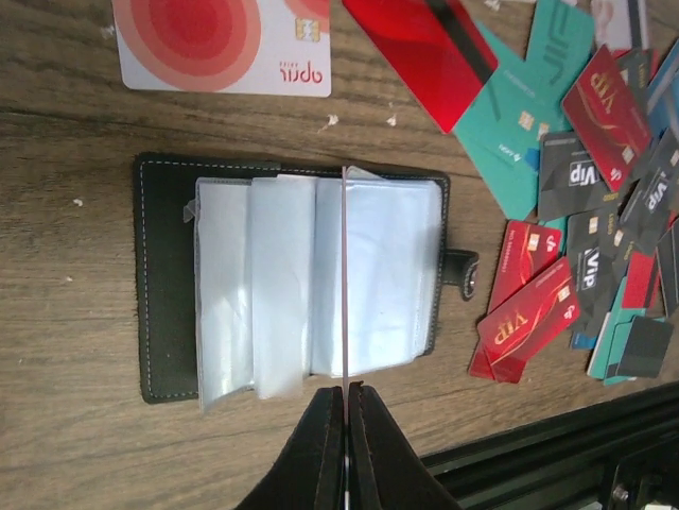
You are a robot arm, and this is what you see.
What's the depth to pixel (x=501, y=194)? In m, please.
0.253 meters
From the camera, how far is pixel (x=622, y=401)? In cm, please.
37.9 centimeters
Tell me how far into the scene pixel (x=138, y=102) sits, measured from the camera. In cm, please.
15.6 centimeters
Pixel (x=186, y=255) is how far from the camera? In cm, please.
17.3 centimeters
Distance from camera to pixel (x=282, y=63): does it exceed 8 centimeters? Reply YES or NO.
YES
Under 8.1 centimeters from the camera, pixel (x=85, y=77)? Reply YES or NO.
NO
